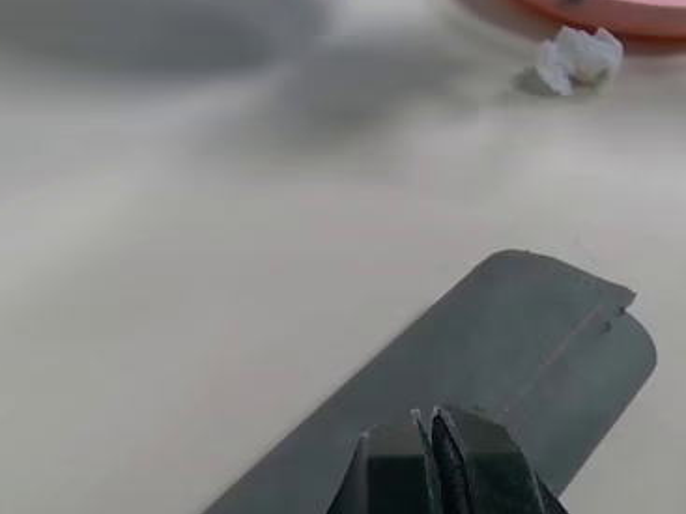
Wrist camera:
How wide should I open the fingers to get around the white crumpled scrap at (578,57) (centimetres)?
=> Close to 2.4 cm.
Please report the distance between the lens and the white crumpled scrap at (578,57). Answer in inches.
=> I'd estimate 13.6 in.
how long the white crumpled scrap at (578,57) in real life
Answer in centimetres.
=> I'd put the white crumpled scrap at (578,57) at 4.1 cm.
